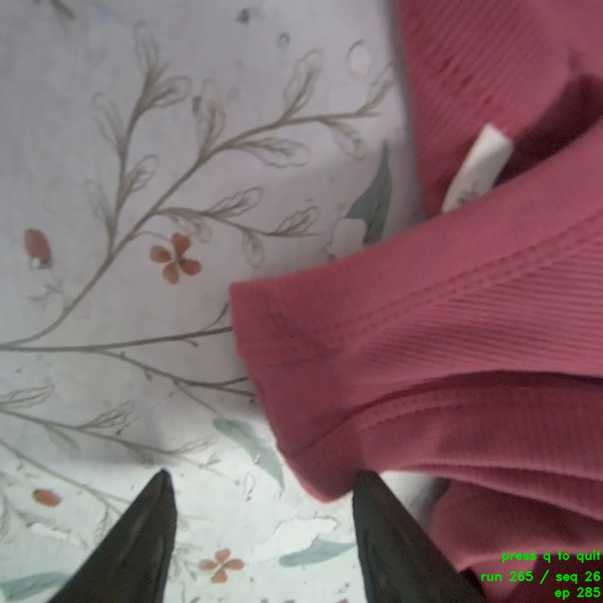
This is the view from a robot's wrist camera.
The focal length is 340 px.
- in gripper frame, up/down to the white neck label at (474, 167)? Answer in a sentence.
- Aligning the fingers with the white neck label at (474, 167), as seen in the wrist camera, takes a vertical move of 78 millimeters up.
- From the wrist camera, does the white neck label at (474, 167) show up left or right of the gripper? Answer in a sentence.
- Measured against the claw, the white neck label at (474, 167) lies right.
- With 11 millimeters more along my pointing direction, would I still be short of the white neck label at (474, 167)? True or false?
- true
